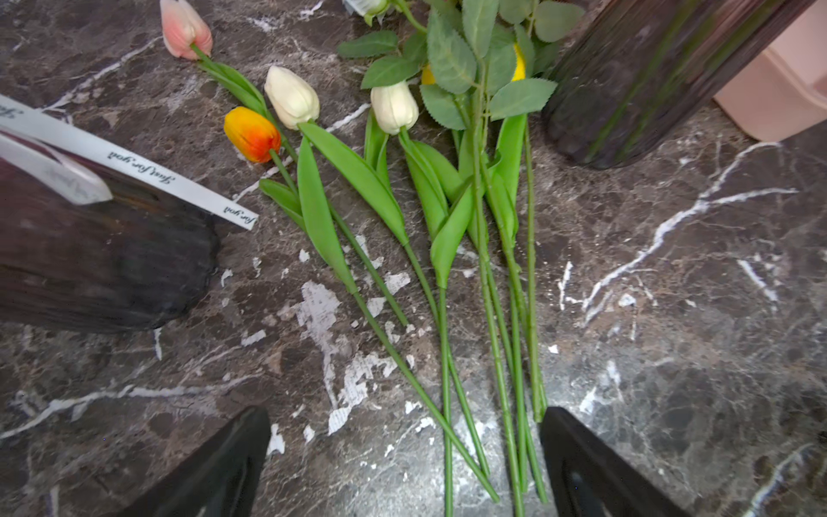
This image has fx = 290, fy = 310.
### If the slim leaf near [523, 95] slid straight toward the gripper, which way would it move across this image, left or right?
Left.

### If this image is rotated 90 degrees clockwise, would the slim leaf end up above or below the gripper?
Below.

